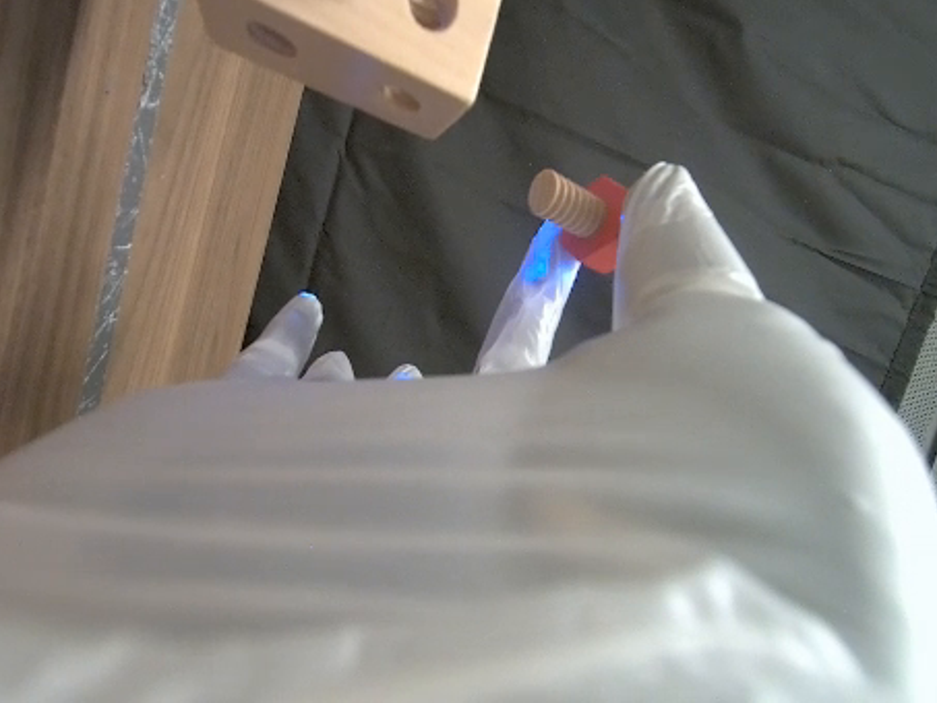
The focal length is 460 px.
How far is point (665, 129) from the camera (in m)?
0.53
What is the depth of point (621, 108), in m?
0.52
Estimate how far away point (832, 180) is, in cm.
56.6
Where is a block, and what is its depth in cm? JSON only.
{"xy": [354, 32], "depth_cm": 9.2}
